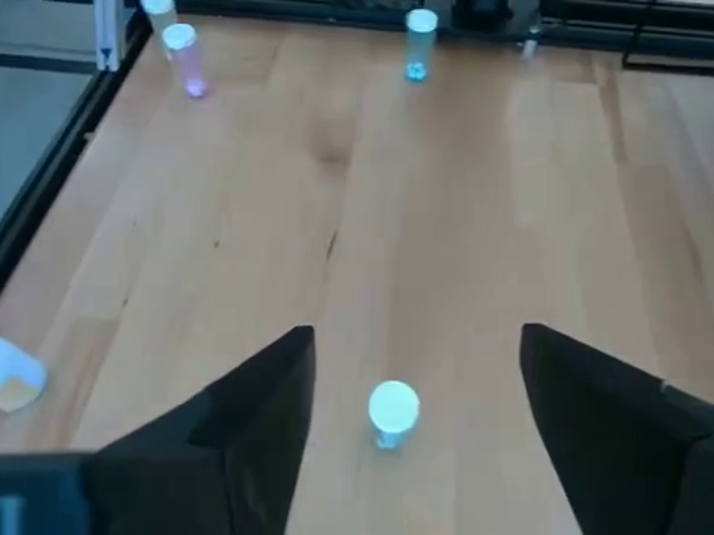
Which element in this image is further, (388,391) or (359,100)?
(359,100)

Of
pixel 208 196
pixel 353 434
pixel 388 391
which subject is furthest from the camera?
pixel 208 196

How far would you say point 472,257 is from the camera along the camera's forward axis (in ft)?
1.214

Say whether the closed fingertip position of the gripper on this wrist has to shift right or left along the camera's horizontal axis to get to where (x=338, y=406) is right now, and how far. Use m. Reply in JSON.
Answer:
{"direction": "left", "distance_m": 0.028}

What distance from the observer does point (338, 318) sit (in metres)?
0.345

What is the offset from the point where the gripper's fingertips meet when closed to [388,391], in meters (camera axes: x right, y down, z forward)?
(0.001, 0.049, 0.148)

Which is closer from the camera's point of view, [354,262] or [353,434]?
[353,434]

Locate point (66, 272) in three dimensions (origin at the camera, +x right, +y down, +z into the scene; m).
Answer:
(-0.219, 0.004, 0.371)

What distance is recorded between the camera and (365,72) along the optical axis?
1.601ft

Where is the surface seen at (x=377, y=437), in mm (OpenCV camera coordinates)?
(13, 107, 302)

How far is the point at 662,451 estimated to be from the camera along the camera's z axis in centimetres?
6.2

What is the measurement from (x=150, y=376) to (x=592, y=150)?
41.0 cm

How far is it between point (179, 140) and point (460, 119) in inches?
10.27

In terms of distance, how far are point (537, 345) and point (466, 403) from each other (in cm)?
22.7

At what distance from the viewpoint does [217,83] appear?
482 millimetres

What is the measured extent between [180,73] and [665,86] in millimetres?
483

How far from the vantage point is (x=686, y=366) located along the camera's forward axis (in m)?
0.321

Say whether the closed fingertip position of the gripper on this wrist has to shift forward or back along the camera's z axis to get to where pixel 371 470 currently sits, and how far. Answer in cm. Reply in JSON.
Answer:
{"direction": "forward", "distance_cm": 18.4}

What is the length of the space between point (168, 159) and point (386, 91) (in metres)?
0.215

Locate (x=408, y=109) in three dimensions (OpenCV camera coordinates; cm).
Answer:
(5.0, -15.3, 45.8)

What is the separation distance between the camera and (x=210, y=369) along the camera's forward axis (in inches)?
12.96

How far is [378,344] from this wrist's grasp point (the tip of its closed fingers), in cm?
22.9

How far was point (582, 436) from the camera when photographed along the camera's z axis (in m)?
0.082

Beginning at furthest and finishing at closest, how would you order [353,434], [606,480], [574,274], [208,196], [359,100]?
1. [359,100]
2. [208,196]
3. [574,274]
4. [353,434]
5. [606,480]

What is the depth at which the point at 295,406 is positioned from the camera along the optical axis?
8.5 centimetres

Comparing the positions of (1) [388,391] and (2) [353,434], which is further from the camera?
(2) [353,434]

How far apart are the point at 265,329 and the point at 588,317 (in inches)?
9.19
